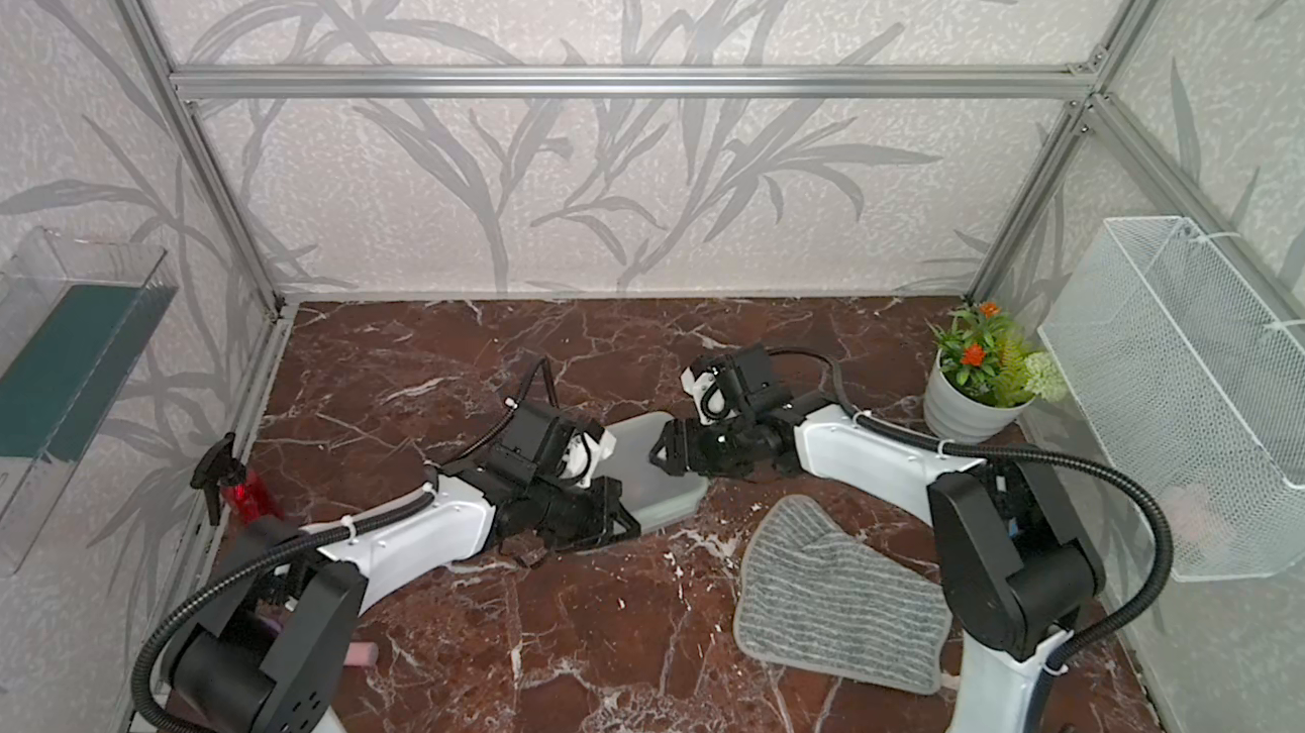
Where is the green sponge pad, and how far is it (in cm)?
(59, 391), 64.1 cm
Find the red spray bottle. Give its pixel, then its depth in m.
(221, 477), 0.857 m
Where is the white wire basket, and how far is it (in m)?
(1249, 457), 0.624 m
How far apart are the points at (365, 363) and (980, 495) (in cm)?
89.0
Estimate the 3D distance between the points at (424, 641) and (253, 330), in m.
0.636
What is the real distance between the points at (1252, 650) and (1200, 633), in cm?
6.3
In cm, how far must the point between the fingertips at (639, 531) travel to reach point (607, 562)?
10.1
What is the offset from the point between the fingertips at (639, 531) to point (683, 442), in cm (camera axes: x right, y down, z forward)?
5.1, -10.3, 0.3
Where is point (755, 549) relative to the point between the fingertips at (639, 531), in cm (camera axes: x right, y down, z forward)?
15.1, 4.1, 8.1
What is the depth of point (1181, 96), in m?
0.850
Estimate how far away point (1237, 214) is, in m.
0.787
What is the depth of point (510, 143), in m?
1.054
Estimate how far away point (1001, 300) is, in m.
1.219
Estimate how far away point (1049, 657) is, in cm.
55.6
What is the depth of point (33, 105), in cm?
75.7
